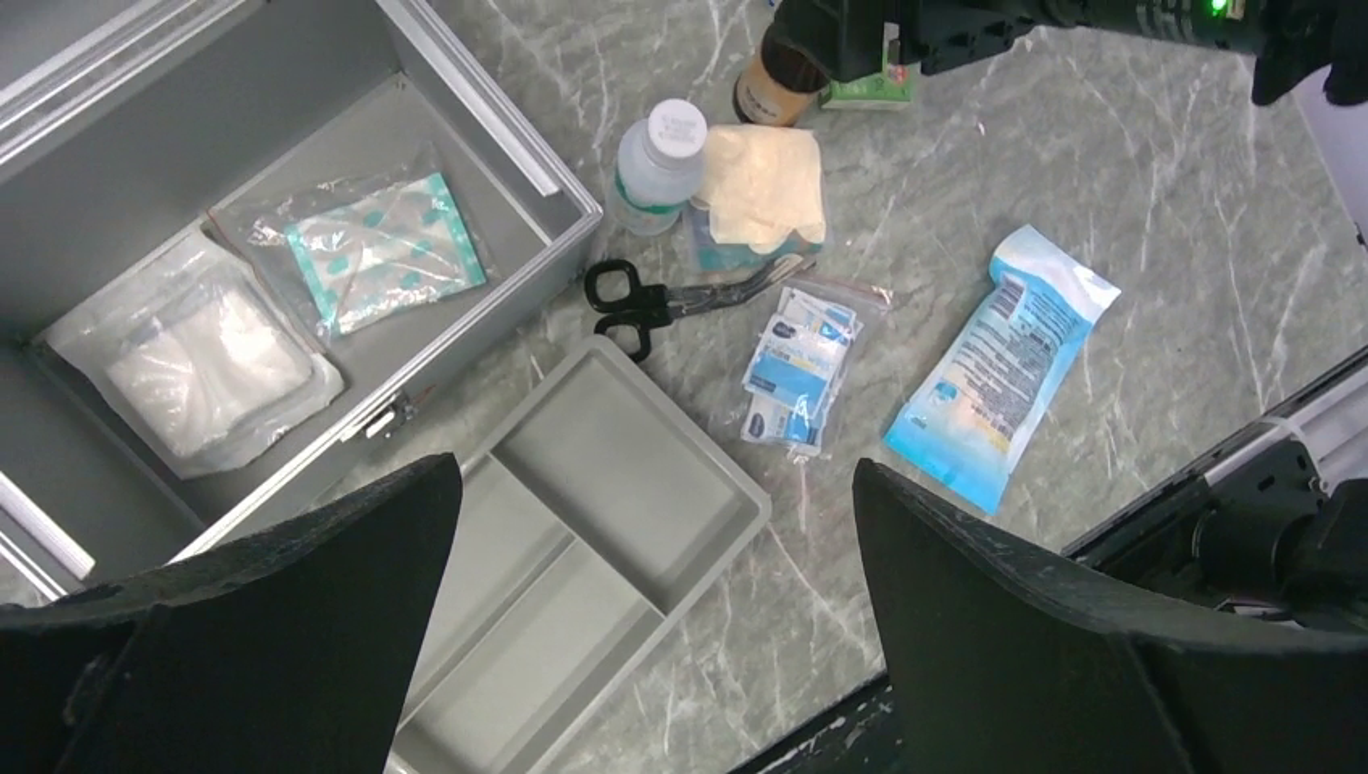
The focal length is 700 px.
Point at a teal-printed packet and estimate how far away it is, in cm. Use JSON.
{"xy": [971, 415], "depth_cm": 44.7}
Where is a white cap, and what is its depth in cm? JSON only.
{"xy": [676, 124], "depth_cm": 32.5}
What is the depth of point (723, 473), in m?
0.396
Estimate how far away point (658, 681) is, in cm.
41.1
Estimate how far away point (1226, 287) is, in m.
0.506
